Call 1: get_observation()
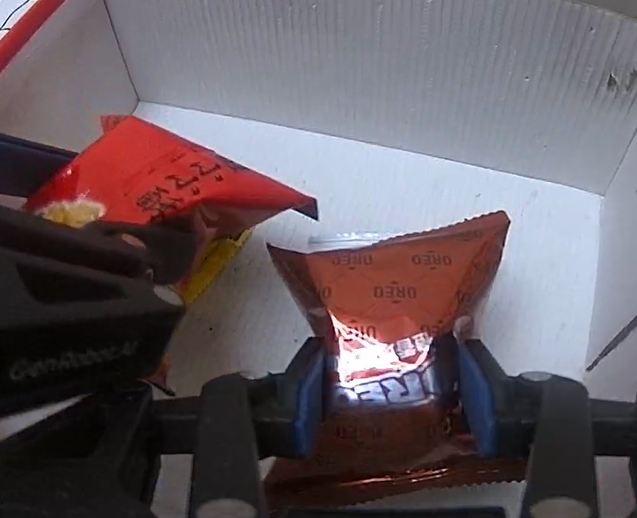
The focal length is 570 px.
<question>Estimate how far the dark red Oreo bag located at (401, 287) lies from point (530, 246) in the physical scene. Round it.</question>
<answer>About 0.14 m.</answer>
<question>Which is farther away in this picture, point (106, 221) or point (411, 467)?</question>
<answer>Point (106, 221).</answer>
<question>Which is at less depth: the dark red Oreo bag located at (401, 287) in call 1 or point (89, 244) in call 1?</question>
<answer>Point (89, 244) in call 1.</answer>
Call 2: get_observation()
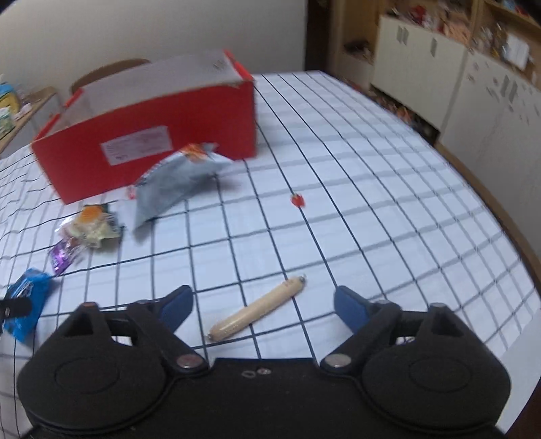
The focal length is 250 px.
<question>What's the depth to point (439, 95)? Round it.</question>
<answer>About 1.39 m.</answer>
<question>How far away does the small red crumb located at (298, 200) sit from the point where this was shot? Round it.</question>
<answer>About 0.26 m.</answer>
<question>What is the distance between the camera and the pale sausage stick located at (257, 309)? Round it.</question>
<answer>About 0.18 m.</answer>
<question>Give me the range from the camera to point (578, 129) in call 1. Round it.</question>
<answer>About 0.23 m.</answer>
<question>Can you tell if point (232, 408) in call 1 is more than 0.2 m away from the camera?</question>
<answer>No.</answer>
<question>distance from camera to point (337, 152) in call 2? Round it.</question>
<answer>About 0.32 m.</answer>
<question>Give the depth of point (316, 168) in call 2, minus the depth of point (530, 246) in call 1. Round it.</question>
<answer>0.04 m.</answer>
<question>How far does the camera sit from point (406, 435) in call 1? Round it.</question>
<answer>About 0.12 m.</answer>
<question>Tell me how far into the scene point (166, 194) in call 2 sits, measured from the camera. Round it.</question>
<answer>About 0.24 m.</answer>
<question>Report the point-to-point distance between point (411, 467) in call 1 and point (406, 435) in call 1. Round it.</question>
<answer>About 0.01 m.</answer>
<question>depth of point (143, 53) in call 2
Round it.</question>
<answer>About 0.83 m.</answer>
